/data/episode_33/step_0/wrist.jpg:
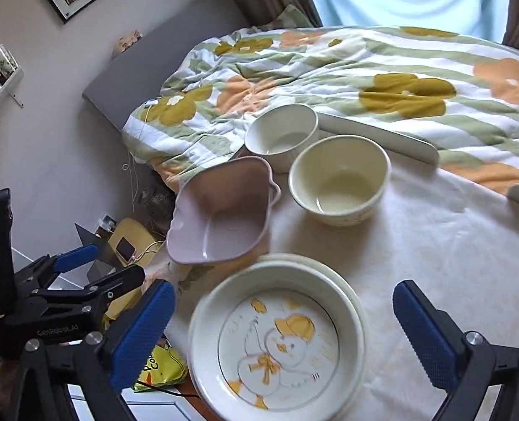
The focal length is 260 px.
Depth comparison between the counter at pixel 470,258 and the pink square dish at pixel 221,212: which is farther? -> the pink square dish
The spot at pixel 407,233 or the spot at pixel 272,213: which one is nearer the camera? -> the spot at pixel 407,233
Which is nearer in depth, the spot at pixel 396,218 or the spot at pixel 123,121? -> the spot at pixel 396,218
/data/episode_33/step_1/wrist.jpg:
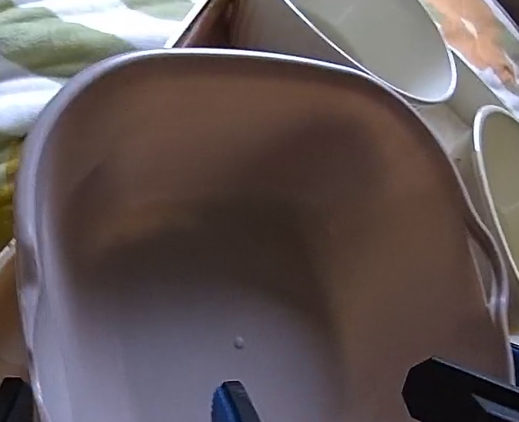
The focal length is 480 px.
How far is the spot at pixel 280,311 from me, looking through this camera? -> 17.2 cm
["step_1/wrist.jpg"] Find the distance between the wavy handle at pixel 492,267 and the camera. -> 15.7 cm
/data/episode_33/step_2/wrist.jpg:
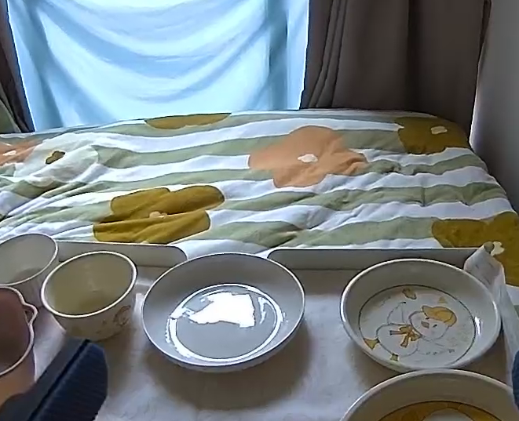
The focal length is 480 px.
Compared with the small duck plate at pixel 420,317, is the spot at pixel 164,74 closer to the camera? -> nope
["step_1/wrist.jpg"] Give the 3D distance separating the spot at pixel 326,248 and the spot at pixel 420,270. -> 3.8 cm
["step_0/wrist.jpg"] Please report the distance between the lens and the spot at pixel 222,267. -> 33.5 cm
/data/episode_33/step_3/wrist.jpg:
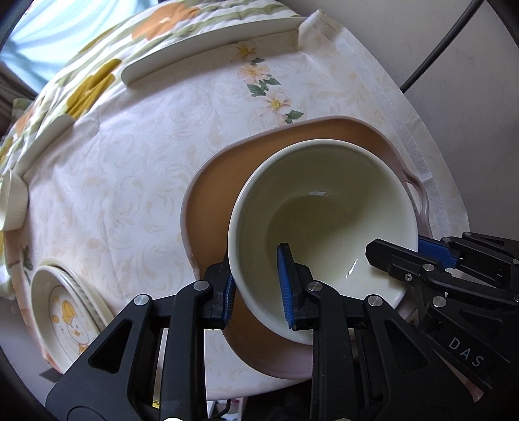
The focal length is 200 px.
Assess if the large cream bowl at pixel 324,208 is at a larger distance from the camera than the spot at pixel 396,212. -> yep
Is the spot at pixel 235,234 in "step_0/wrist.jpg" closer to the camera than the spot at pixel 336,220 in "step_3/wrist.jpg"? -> nope
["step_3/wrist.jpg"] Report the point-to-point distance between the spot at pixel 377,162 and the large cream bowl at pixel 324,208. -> 5.0 cm
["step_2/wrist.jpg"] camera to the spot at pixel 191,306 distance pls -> 56.0 cm
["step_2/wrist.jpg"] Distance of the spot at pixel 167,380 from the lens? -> 46.8 cm
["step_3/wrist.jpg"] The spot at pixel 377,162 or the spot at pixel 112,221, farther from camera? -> the spot at pixel 112,221
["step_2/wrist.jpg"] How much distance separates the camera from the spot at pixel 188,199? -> 110.5 cm
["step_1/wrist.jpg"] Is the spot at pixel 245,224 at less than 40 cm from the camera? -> yep
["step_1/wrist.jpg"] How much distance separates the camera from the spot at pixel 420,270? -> 16.8 cm
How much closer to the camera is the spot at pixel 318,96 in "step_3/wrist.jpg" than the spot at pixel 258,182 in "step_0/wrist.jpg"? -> 15.7 cm
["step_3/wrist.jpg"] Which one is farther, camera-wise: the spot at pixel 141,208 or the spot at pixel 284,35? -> the spot at pixel 284,35
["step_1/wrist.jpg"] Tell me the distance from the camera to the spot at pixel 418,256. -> 16.9 cm
